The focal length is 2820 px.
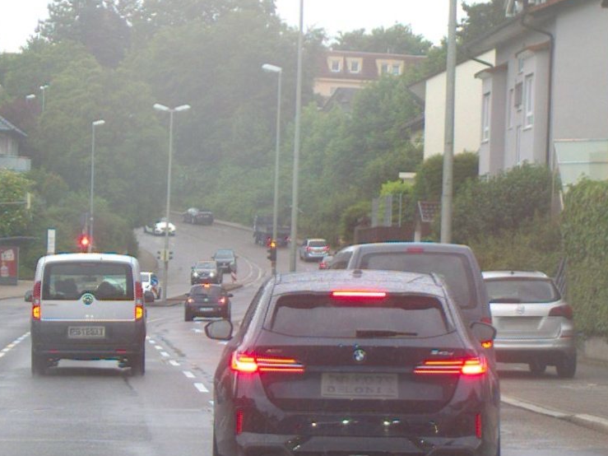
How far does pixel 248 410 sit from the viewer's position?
17.6 m

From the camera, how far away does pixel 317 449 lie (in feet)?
57.4

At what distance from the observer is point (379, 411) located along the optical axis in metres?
17.5

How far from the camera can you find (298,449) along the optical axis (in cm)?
1759

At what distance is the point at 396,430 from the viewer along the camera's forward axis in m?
17.5

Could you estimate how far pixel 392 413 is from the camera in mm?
17585

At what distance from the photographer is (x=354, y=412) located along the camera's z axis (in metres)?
17.6

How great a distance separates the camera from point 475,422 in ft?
57.4

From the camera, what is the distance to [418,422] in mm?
17498
